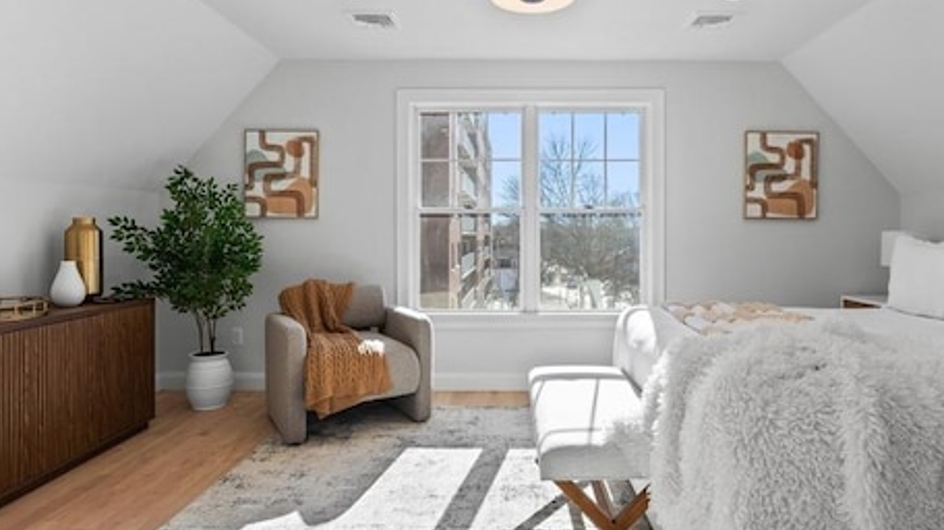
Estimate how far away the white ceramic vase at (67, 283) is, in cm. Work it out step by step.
Opposite edges: (67, 259), (67, 307)
True size ~ 25.3 cm
Apparent size = 307 - 259 = 48 px
Focal length ~ 610 px
Depth = focal length * true size / apparent size = 610 * 25.3 / 48 = 321.5 cm
